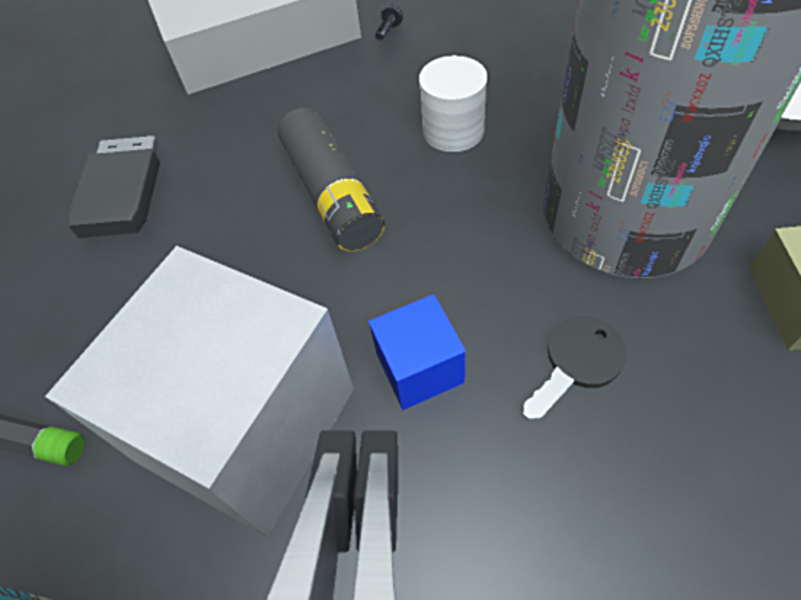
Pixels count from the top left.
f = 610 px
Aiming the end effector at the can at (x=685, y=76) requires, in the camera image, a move up.
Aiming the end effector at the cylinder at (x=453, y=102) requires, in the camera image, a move up.
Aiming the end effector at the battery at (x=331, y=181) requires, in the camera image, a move up.
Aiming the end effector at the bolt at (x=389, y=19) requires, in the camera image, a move up.
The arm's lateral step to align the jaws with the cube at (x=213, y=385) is 1.6 inches to the left.
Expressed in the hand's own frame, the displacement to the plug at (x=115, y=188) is 4.6 inches to the left, 0.3 inches up and 6.4 inches forward.
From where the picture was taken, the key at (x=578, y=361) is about 8.2 inches away.
